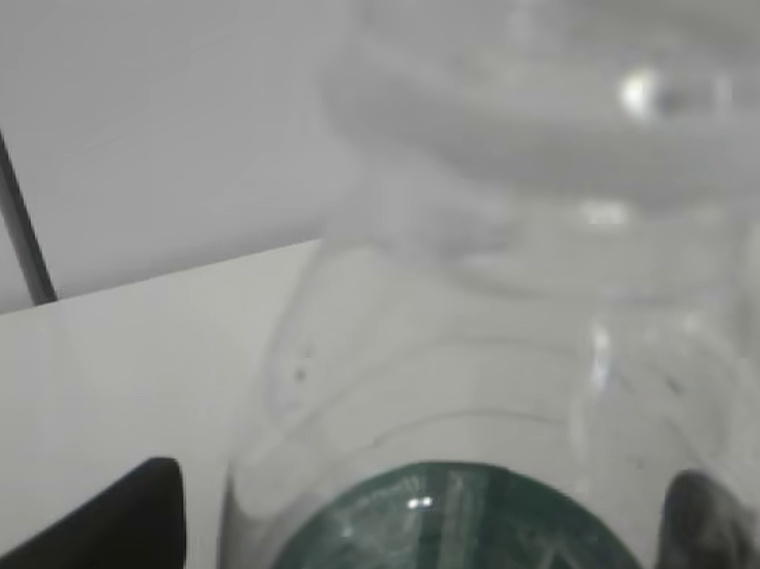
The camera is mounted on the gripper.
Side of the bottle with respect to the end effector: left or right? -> right
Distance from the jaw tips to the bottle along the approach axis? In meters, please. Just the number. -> 0.123
